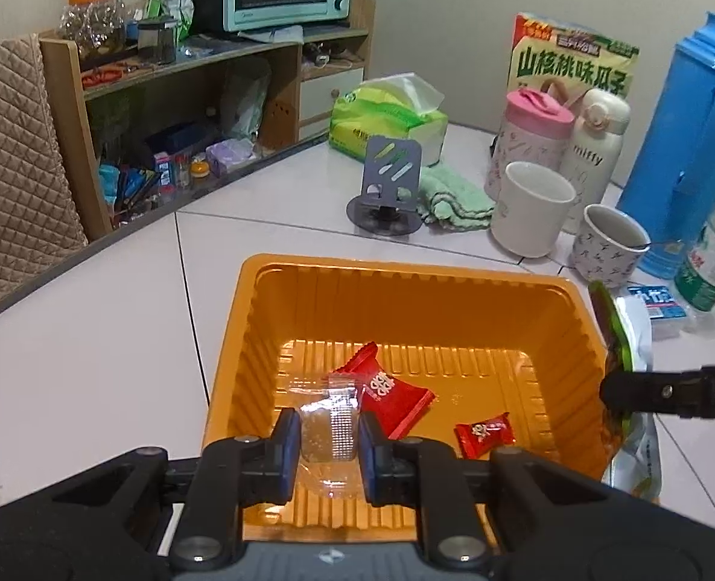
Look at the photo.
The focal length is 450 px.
The 3D distance between point (464, 352) and point (466, 535) comes to 31.8 centimeters.
The 3D distance between point (259, 75) and point (373, 130) comes to 71.0 centimeters.
The 3D distance between point (108, 127) and point (247, 134) comes to 39.7 centimeters.
Checking point (434, 148) against point (247, 134), the one with less depth is point (434, 148).
